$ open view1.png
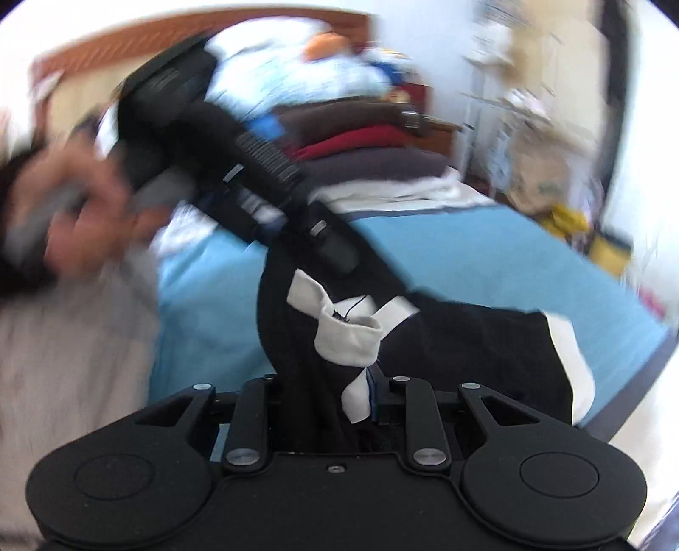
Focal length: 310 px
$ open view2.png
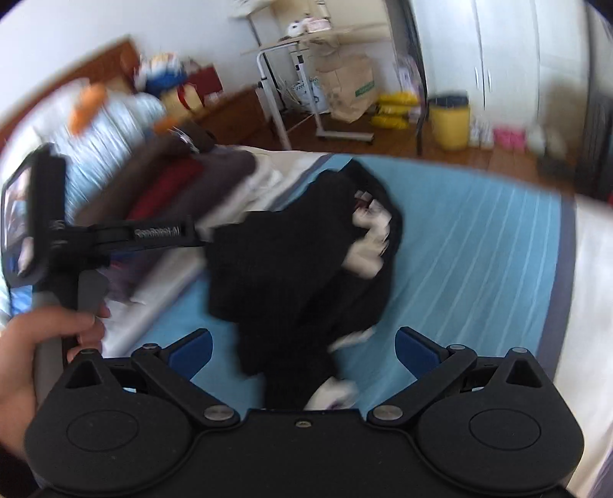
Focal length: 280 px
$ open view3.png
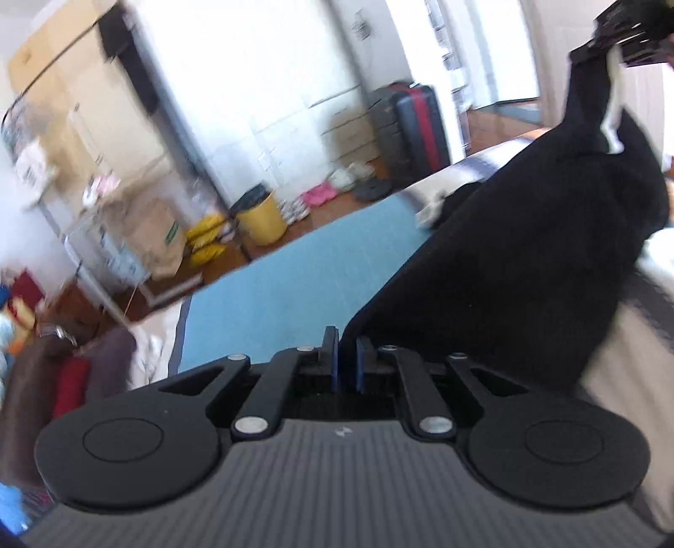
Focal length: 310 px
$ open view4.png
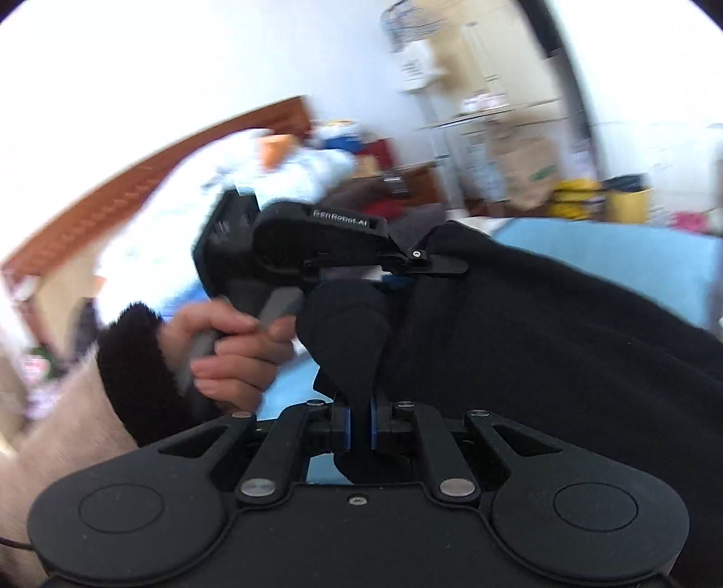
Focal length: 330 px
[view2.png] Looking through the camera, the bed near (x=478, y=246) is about 13.2 in away.
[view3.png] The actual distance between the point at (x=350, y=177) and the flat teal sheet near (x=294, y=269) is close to 53.9 in.
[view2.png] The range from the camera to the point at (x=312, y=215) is 13.8 in.
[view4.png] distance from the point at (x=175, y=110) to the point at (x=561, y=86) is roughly 75.3 in
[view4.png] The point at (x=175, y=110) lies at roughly 42.8 in from the camera.
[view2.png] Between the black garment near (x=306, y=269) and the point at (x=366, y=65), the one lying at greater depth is the point at (x=366, y=65).
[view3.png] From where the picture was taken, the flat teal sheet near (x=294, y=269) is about 21.9 in away.
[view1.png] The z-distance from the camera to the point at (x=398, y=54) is 42.7 in.
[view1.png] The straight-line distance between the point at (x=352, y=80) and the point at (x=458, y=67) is 50.3 in.
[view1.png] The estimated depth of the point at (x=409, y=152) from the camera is 23.0 in.
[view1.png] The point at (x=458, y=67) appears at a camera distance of 56.7 in.
